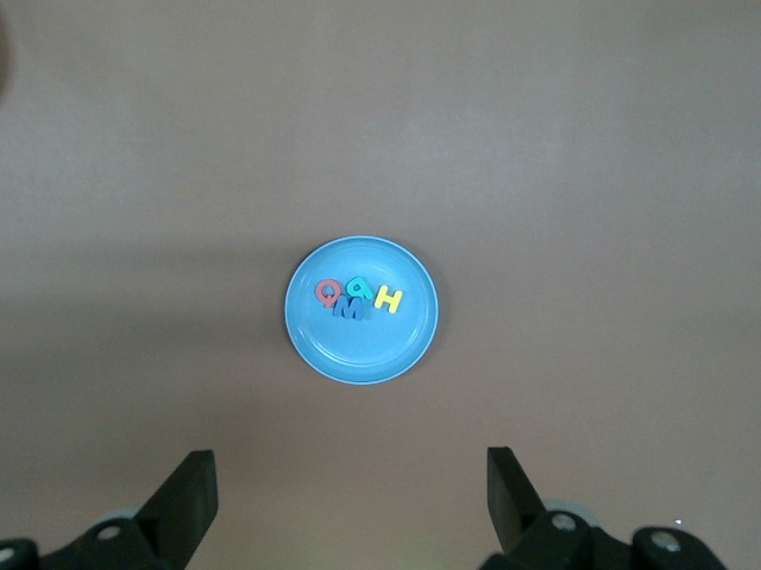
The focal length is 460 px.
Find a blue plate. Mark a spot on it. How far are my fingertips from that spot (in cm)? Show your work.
Where the fingertips would meet: pixel (352, 454), depth ≈ 16.4 cm
Blue plate: pixel (371, 349), depth ≈ 62.2 cm
Ahead = object depth - fingertip depth = 62.2 - 16.4 = 45.8 cm
Right of the fingertips ≈ -0.5 cm
Down from the fingertips ≈ 2.5 cm
Distance = √(ahead² + right² + down²) = √(45.8² + (-0.5)² + 2.5²) = 45.9 cm
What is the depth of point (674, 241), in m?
0.61
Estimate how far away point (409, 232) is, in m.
0.60
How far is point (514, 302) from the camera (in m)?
0.62
